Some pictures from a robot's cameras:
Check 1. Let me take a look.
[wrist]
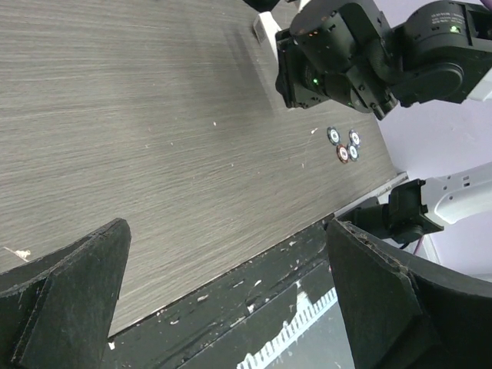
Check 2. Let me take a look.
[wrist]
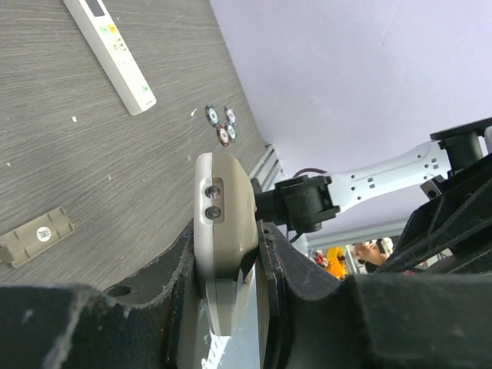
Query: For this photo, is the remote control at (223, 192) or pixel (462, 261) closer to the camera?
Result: the remote control at (223, 192)
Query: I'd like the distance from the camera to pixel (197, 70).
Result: 0.57 m
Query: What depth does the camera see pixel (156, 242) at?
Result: 0.36 m
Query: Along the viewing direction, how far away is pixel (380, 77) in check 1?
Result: 0.32 m
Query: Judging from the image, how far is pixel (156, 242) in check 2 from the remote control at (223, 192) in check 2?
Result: 0.27 m
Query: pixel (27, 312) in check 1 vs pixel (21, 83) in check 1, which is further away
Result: pixel (21, 83) in check 1
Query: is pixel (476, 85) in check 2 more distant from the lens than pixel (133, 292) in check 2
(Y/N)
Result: Y
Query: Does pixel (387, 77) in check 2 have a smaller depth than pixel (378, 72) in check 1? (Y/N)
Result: N
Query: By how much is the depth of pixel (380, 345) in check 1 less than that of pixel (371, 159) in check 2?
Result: 0.70 m
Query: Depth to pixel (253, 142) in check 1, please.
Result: 0.51 m
